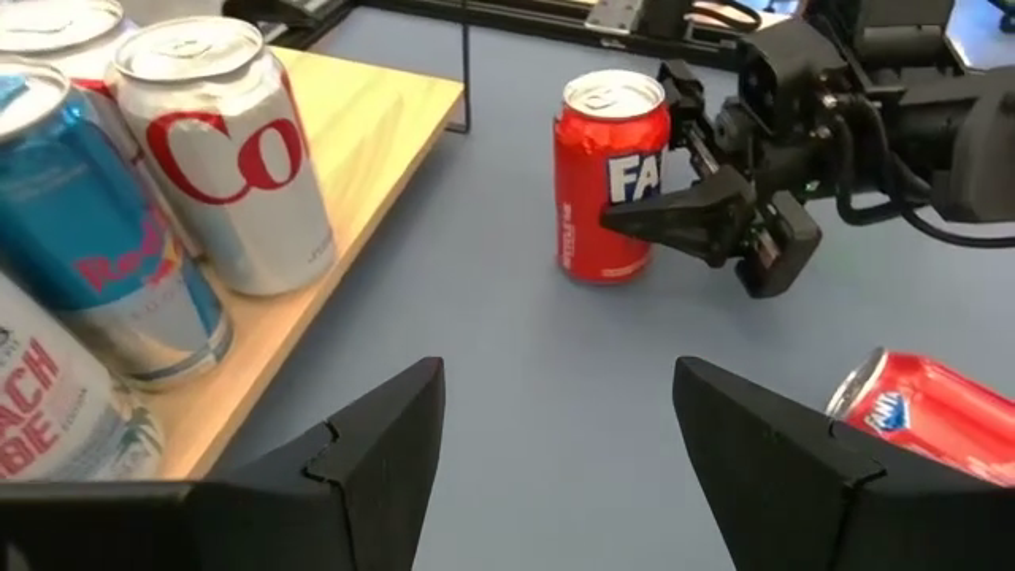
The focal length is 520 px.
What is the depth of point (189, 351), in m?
0.225
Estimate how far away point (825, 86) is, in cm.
25.3
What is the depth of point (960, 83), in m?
0.243
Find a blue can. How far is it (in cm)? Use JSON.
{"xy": [97, 259], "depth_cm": 17.5}
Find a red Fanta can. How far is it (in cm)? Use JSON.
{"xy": [611, 126], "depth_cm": 26.4}
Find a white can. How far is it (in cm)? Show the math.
Pixel: (202, 81)
Edges: (167, 188), (299, 116)
Span in pixels = sqrt((299 - 167)^2 + (188 - 116)^2) = 150 px
Physical span ≈ 6.2 cm
Depth = focal length * physical span / span in pixels = 520 * 6.2 / 150 = 21.5 cm
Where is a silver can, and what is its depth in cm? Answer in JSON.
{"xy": [65, 32], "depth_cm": 20.8}
